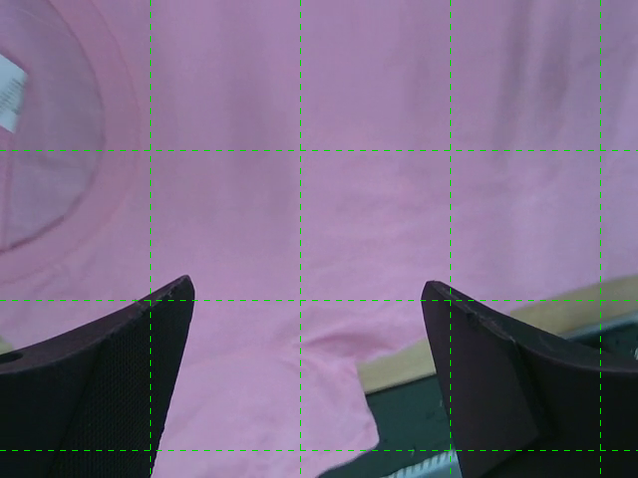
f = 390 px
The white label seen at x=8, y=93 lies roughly 198mm from the fingertips.
